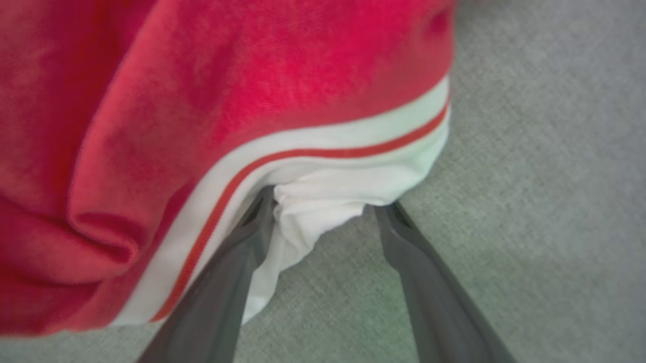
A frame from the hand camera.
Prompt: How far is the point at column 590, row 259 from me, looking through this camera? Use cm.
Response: About 8.3 centimeters

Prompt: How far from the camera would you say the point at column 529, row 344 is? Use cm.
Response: About 8.8 centimeters

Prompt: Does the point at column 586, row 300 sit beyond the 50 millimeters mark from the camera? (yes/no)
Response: Yes

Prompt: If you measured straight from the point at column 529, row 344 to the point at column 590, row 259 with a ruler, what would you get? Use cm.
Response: About 3.8 centimeters

